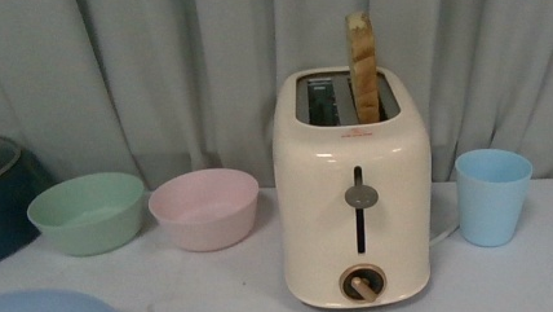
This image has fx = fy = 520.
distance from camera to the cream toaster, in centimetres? 37.5 centimeters
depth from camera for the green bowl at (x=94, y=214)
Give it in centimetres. 61.4 centimeters
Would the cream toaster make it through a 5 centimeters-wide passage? No
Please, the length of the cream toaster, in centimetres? 20.1 centimeters
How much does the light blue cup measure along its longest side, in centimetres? 10.5 centimeters
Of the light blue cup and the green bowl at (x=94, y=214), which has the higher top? The light blue cup
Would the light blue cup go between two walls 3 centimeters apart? No
